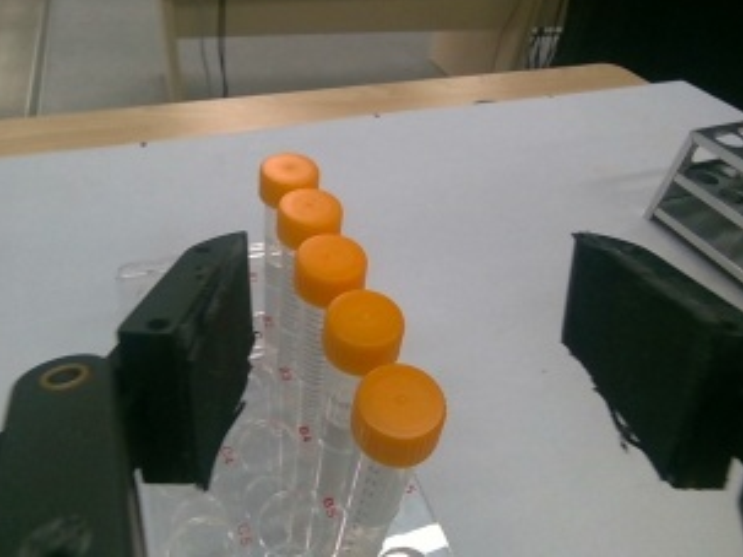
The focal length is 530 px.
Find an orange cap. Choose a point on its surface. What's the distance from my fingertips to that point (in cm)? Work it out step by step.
Where the fingertips would meet: at (404, 293), depth ≈ 11.2 cm
Orange cap: at (400, 401), depth ≈ 11.7 cm
Forward = object depth − fingertip depth = 11.7 − 11.2 = 0.5 cm
Right of the fingertips ≈ 0.0 cm
Down from the fingertips ≈ 2.4 cm
Distance = √(forward² + right² + down²) = √(0.5² + 0.0² + 2.4²) = 2.5 cm
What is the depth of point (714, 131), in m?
0.351
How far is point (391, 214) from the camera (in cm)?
36.7
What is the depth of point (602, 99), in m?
0.548
